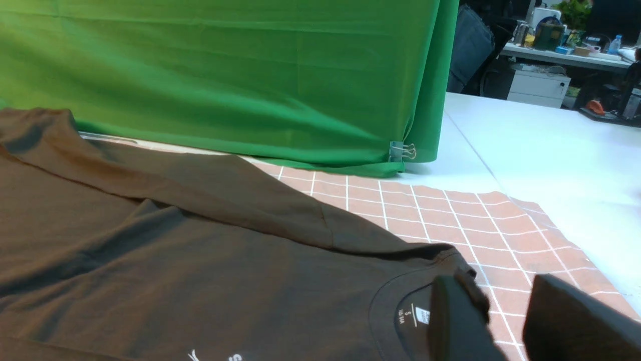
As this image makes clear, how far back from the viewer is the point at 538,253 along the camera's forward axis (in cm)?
50.7

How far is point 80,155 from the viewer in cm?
56.4

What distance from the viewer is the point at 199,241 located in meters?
0.46

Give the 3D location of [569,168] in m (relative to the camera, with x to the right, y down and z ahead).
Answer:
(0.418, -0.036, 0.797)

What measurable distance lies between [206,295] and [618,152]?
2.909 ft

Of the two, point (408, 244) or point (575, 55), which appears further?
point (575, 55)

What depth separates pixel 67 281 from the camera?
37.7 centimetres

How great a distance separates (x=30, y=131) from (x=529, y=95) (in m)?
3.00

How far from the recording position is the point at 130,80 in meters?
0.68

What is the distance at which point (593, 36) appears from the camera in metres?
3.04

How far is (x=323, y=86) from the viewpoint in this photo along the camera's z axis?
0.66 m

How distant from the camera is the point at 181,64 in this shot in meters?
0.68

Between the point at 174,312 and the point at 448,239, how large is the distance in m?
0.30

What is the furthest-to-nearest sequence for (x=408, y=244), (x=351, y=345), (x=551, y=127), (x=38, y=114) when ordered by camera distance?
(x=551, y=127), (x=38, y=114), (x=408, y=244), (x=351, y=345)

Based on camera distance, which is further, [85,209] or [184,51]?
[184,51]

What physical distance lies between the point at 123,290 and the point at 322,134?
38.0 centimetres

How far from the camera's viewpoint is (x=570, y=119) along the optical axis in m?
1.15

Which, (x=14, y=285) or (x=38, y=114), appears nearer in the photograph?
(x=14, y=285)

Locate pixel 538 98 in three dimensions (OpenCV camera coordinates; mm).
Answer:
(1375, -598, 3006)

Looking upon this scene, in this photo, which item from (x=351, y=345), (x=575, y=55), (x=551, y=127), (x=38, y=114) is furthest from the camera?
(x=575, y=55)

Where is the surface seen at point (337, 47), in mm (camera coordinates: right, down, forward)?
(11, -199, 640)

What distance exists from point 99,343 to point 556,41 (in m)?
2.99

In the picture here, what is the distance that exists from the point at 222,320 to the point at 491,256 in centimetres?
29.2
